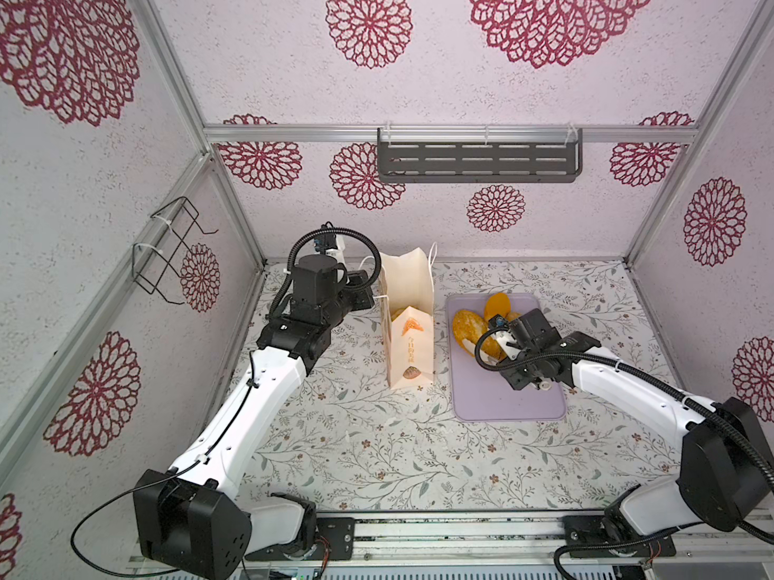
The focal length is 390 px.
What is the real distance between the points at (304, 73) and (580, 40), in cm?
58.7
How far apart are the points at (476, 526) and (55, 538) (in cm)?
69.1
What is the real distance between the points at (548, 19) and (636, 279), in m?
0.813
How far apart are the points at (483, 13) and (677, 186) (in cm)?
66.6
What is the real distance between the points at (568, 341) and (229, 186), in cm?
94.2
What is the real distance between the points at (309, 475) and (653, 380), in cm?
68.7
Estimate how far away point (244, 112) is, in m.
0.918
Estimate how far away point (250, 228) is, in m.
1.174
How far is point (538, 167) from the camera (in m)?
0.958
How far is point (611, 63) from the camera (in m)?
0.843
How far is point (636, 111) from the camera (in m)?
0.925
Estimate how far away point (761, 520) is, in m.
0.791
